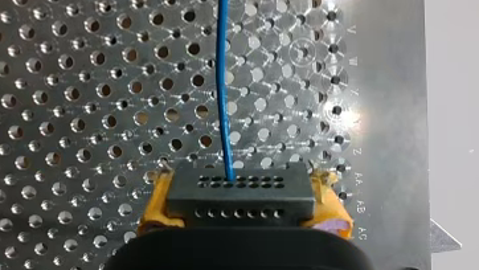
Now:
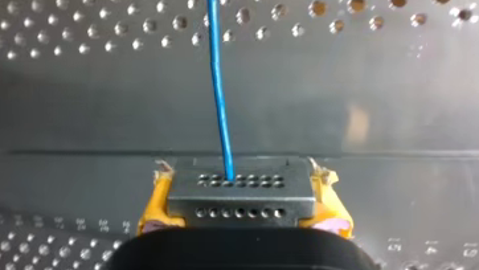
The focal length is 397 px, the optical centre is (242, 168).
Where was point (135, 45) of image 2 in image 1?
out of view
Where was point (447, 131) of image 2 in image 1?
out of view
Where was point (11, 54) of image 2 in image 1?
out of view
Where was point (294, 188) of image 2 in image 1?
moved
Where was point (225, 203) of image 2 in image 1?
moved
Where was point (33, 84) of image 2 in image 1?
out of view
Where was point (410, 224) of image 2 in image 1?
out of view
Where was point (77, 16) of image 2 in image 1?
out of view
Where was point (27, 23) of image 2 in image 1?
out of view
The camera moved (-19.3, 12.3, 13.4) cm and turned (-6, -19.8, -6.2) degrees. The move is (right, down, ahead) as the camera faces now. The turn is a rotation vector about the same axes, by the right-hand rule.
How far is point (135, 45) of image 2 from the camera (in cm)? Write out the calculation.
Same point in image 1: out of view, so can't triangulate
Estimated depth ~ 27.3 cm
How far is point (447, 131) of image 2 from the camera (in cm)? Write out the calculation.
Same point in image 1: out of view, so can't triangulate
Estimated depth ~ 23.0 cm
